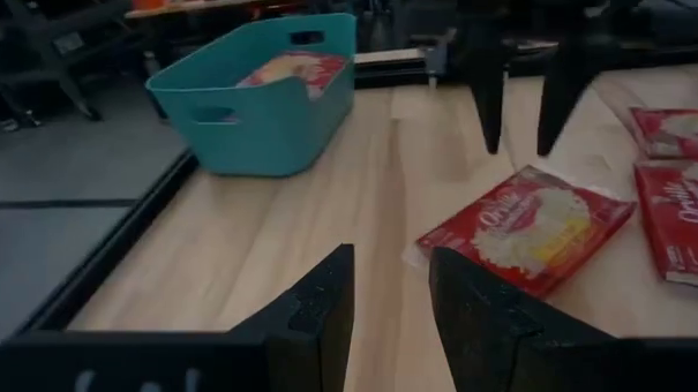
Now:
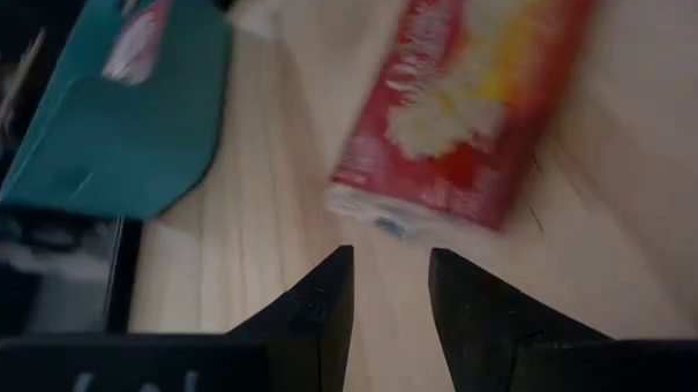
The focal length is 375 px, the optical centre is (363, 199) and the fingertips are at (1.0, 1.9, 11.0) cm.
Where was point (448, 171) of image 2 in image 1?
[503, 277]
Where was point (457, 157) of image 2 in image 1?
[510, 272]
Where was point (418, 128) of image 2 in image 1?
[492, 248]
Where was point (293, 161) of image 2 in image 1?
[380, 216]
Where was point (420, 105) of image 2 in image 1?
[497, 239]
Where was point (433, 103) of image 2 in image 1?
[504, 242]
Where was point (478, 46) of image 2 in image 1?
[537, 230]
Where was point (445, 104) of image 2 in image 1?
[511, 247]
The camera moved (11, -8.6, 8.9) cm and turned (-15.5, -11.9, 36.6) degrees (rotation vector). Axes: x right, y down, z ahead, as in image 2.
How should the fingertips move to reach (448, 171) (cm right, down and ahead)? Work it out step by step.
Same point in image 1: (503, 277)
Lens distortion: small
With the camera's turn undone = (503, 277) rotated by (15.5, 11.9, -36.6) degrees = (587, 46)
Parallax in x = 587 − 448 = 139 px
Pixels from centre = 587 − 363 = 224 px
Depth = (focal length × move right − pixels from centre × move ahead) ÷ parallax = (375 × 11 − 224 × 8.9) ÷ 139 = (4125 − 1993.6) ÷ 139 = 2131.4 ÷ 139 = 15.3 cm
Right of the camera = (x − centre x) × depth ÷ focal length = (448 − 363) × 15.3 ÷ 375 = 3.5 cm
Down from the camera = (y − centre y) × depth ÷ focal length = (171 − 199) × 15.3 ÷ 375 = -1.1 cm
Offset = (right, down, depth) − fingertips = (3.5, -1.1, 15.3) − (1.0, 1.9, 11.0) = (2.5, -3.0, 4.3) cm
If I closed now, would that point be between the fingertips? no
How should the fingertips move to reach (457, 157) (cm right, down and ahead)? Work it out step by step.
Same point in image 1: (510, 272)
Lens distortion: small
With the camera's turn undone = (510, 272) rotated by (15.5, 11.9, -36.6) degrees = (592, 36)
Parallax in x = 592 − 457 = 135 px
Pixels from centre = 592 − 363 = 229 px
Depth = (focal length × move right − pixels from centre × move ahead) ÷ parallax = (375 × 11 − 229 × 8.9) ÷ 135 = (4125 − 2038.1) ÷ 135 = 2086.9 ÷ 135 = 15.5 cm
Right of the camera = (x − centre x) × depth ÷ focal length = (457 − 363) × 15.5 ÷ 375 = 3.9 cm
Down from the camera = (y − centre y) × depth ÷ focal length = (157 − 199) × 15.5 ÷ 375 = -1.7 cm
Offset = (right, down, depth) − fingertips = (3.9, -1.7, 15.5) − (1.0, 1.9, 11.0) = (2.9, -3.6, 4.5) cm
If I closed now, would that point be between the fingertips? no
